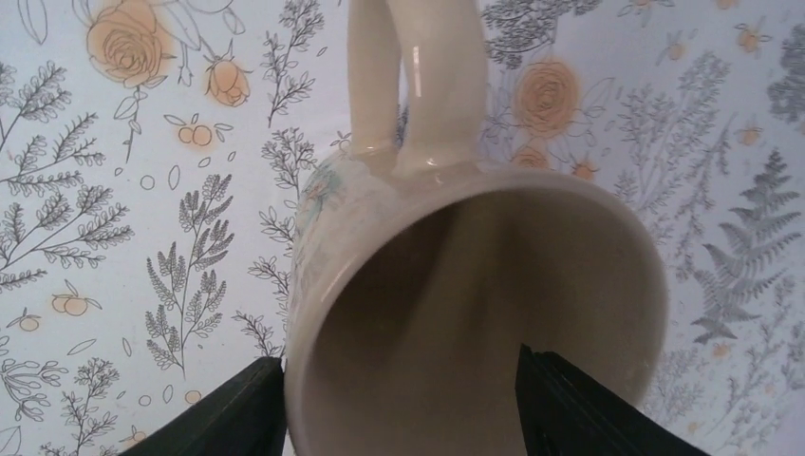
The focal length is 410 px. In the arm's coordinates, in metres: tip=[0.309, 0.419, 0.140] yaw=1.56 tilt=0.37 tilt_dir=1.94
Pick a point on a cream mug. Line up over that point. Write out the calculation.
Cream mug: pixel (418, 285)
Spot straight below the gripper: (330, 227)
Gap right in the image: about 0.037 m
Gap up in the image: about -0.027 m
Image right, in the arm's axes = (cos(yaw), sin(yaw)) = (cos(1.56), sin(1.56)) = (0.011, 1.000)
Image up, in the arm's axes = (-sin(yaw), cos(yaw)) = (-1.000, 0.011)
Move = gap right * image right + gap up * image up = 0.037 * (0.011, 1.000) + (-0.027) * (-1.000, 0.011) = (0.027, 0.037) m
New position = tip + move = (0.309, 0.419) + (0.027, 0.037) = (0.336, 0.456) m
Distance to move = sqrt(0.027^2 + 0.037^2) = 0.046 m
Lined up to begin with (within 0.02 m)? 0.046 >= 0.02, so no
